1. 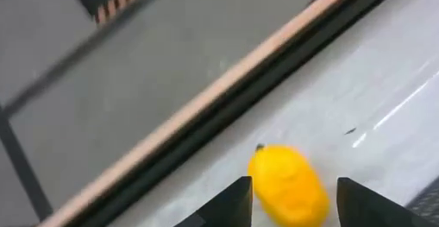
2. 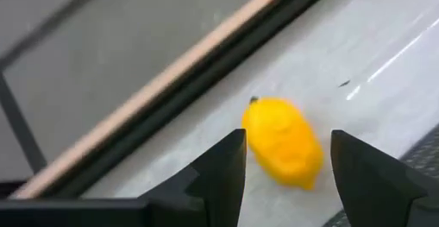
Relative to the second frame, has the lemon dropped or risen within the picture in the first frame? Dropped.
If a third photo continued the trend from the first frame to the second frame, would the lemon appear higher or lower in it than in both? Higher.
